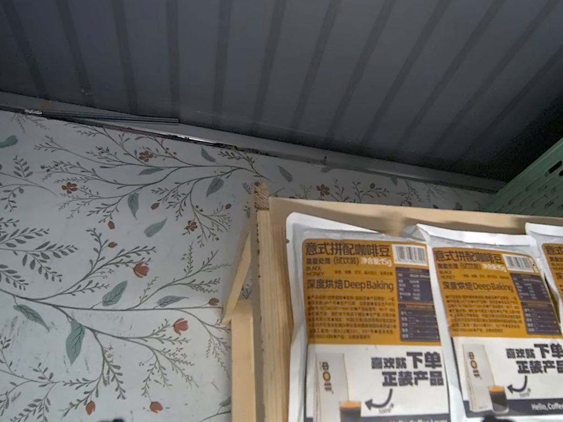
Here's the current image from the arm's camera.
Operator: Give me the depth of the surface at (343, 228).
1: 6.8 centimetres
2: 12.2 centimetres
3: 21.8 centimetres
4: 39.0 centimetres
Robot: 3: 21.8 centimetres
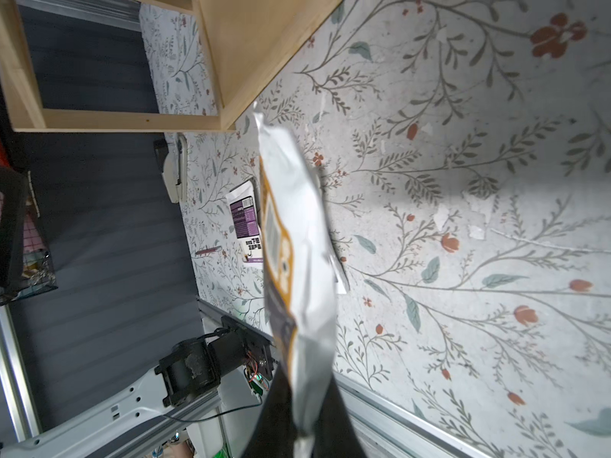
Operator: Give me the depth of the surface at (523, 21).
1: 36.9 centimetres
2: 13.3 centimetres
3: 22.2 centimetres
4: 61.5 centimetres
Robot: 2: 13.3 centimetres
